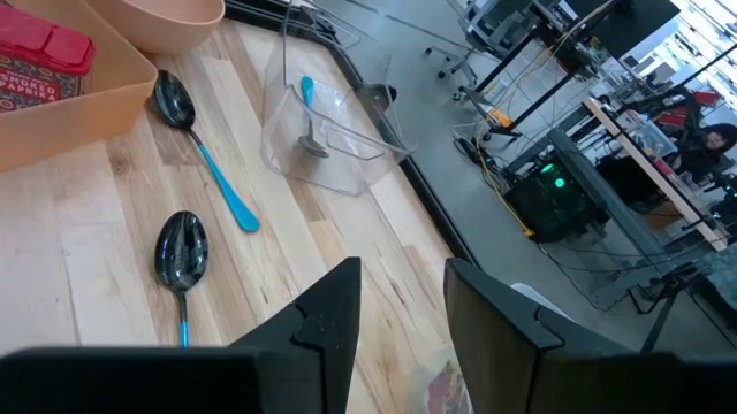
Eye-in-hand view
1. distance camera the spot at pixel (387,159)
45.7 centimetres
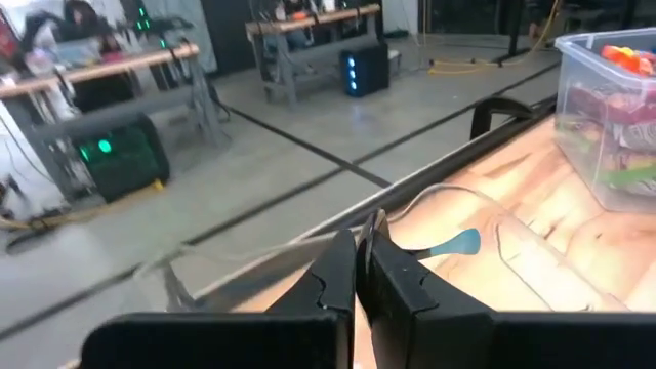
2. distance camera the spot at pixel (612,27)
343.4 centimetres
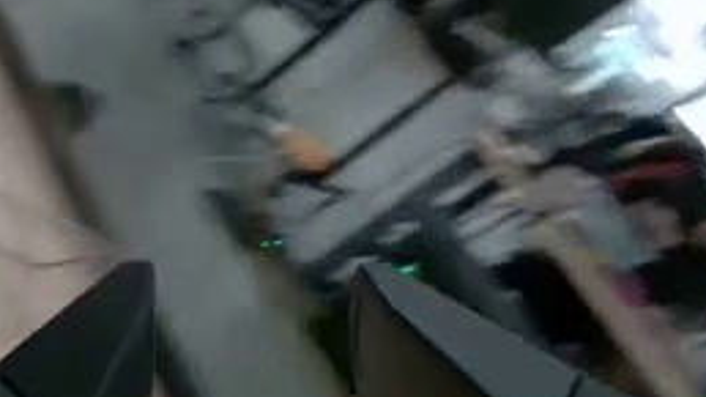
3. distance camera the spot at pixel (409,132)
374.0 centimetres
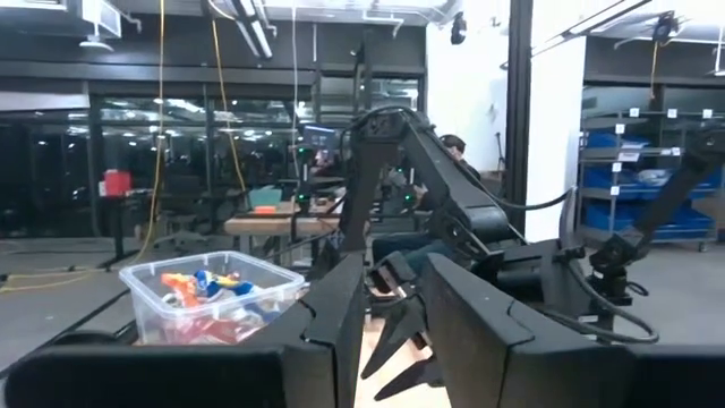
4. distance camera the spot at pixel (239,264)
63.9 centimetres
